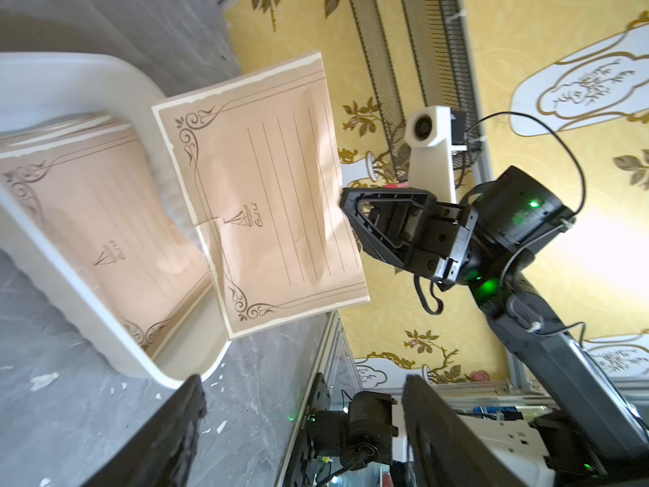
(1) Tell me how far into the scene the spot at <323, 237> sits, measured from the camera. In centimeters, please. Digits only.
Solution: 21.0
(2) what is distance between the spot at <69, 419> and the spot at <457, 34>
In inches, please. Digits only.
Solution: 26.5
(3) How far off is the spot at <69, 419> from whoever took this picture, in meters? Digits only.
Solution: 0.179
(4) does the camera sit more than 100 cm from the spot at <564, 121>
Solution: no
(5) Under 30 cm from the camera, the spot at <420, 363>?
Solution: no
